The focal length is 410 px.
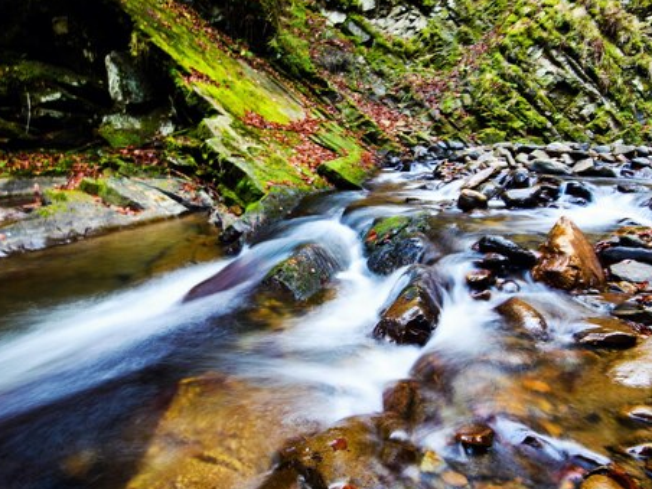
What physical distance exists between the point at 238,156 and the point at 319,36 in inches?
460

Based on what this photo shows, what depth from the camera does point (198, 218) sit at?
793 cm

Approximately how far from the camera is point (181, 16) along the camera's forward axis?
12.1m

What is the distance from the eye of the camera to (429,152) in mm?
14646

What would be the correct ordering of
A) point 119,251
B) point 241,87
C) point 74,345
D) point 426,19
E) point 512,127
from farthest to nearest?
point 426,19 > point 512,127 > point 241,87 > point 119,251 > point 74,345

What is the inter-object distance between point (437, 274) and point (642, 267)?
204 centimetres

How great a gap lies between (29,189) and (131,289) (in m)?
3.56

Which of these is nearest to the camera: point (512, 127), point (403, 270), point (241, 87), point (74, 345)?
point (74, 345)

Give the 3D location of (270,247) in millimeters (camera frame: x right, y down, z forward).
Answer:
(-808, 42, 5967)

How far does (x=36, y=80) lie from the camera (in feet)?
29.2

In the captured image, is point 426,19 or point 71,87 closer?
point 71,87

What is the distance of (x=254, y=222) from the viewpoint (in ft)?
23.2

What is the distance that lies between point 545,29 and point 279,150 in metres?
14.6

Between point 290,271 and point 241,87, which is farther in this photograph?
point 241,87

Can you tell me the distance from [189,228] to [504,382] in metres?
5.94

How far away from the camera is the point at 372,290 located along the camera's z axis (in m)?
4.92

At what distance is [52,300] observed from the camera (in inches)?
193

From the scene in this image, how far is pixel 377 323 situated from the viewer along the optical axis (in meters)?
3.95

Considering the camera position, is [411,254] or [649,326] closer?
[649,326]

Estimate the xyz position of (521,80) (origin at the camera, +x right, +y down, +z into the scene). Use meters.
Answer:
(7.95, -6.70, 16.98)

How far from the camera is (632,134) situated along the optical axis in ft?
53.0

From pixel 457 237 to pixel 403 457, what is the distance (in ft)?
12.7

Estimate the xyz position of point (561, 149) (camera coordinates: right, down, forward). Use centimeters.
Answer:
(710, -287, 1258)
